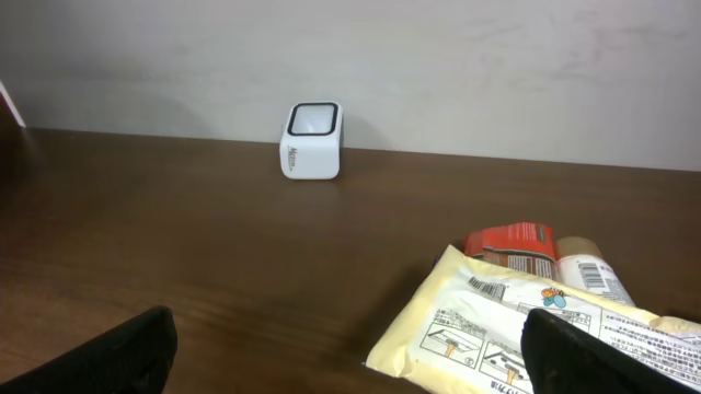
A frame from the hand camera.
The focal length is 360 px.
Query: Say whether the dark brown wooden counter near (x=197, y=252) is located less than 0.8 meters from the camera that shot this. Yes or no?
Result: yes
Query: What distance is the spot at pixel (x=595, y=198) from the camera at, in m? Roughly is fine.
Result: It's roughly 0.47 meters from the lens.
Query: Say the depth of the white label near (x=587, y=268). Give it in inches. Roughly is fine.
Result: 11 inches or so.
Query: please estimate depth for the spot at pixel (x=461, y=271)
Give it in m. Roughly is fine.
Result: 0.27 meters from the camera.
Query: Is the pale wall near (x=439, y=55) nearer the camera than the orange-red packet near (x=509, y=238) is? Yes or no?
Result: no
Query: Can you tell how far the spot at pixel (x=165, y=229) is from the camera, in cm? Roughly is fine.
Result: Approximately 45 centimeters.
